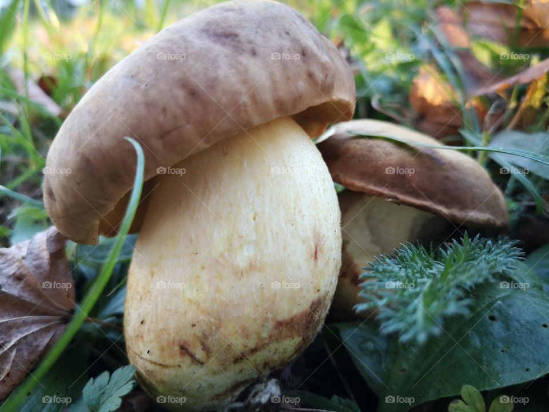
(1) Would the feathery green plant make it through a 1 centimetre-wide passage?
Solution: no
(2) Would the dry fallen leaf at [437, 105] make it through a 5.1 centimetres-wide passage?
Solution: yes
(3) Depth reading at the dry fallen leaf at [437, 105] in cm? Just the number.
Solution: 26.6
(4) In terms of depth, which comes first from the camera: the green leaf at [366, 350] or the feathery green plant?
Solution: feathery green plant
